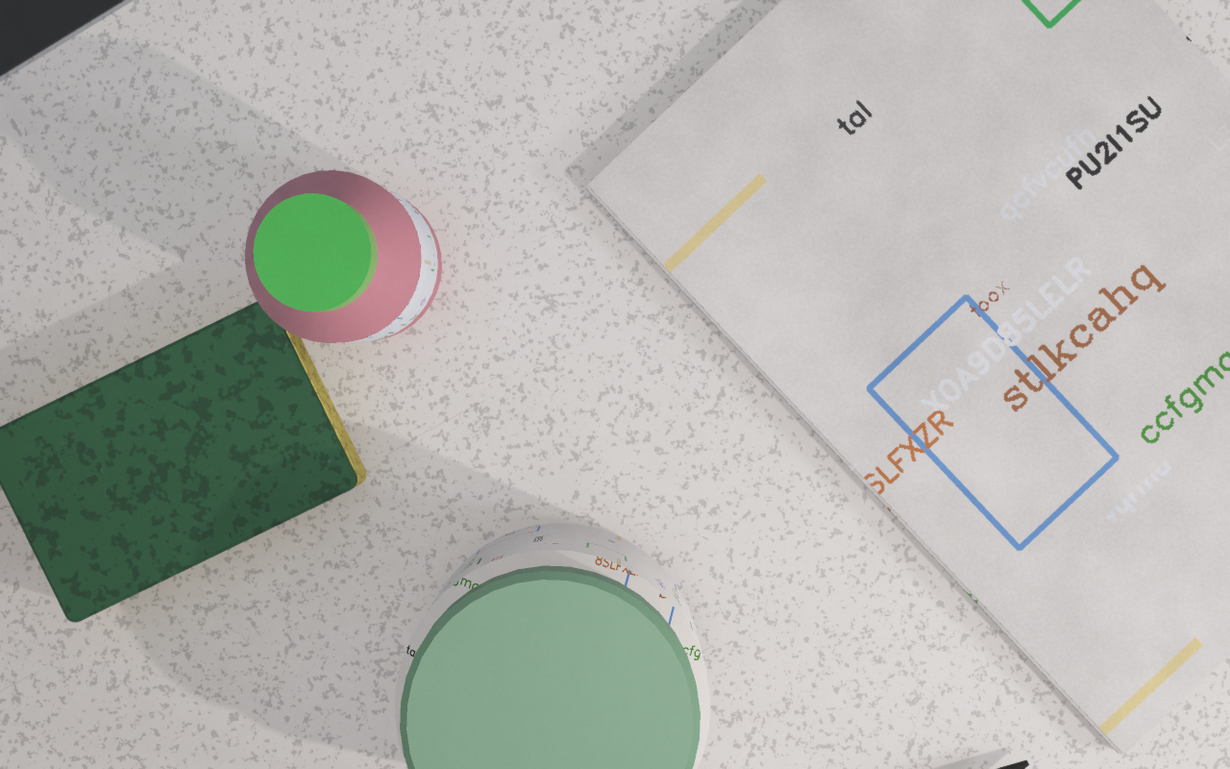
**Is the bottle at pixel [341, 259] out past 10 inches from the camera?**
Yes

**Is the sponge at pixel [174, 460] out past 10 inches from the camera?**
Yes

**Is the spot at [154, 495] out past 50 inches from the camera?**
No

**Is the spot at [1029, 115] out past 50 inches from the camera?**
No

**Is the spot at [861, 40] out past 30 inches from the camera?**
No

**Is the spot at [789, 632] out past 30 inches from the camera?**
No

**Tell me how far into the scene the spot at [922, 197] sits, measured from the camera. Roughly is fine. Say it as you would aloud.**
Twenty-three inches

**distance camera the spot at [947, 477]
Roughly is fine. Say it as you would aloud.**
Twenty-three inches

